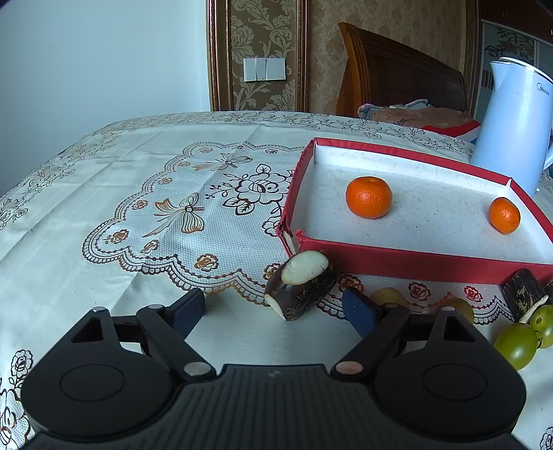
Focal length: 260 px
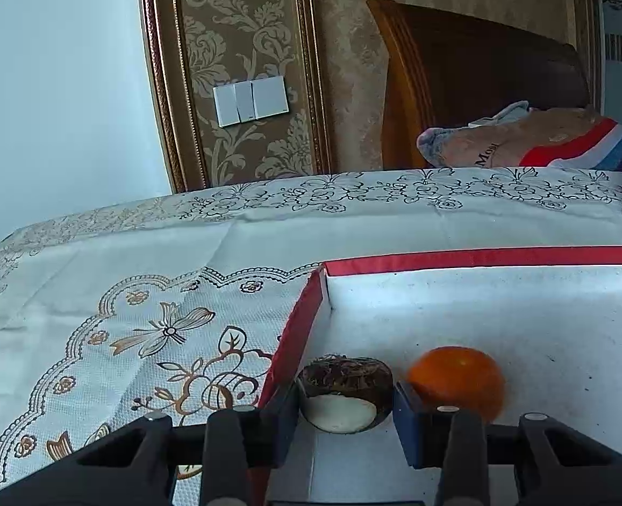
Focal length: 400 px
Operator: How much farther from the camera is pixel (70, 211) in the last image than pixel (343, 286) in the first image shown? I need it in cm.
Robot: 58.5 cm.
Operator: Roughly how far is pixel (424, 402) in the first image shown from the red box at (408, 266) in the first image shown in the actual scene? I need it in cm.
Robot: 13.3 cm.
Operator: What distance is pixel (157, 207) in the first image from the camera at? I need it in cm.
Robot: 25.1 cm.
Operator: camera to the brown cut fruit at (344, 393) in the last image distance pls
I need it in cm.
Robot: 13.6 cm.
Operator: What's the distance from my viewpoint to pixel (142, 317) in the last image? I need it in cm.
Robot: 28.6 cm.
